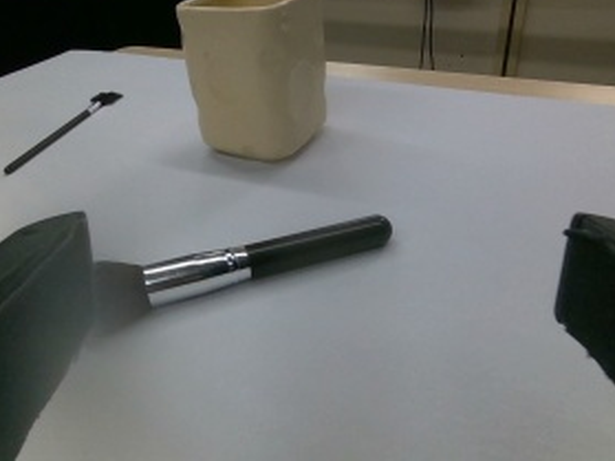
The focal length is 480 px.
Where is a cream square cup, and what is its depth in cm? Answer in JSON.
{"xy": [252, 25], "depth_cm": 28.9}
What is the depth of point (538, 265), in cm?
23.4
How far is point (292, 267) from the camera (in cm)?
24.5
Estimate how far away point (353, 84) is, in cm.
46.1
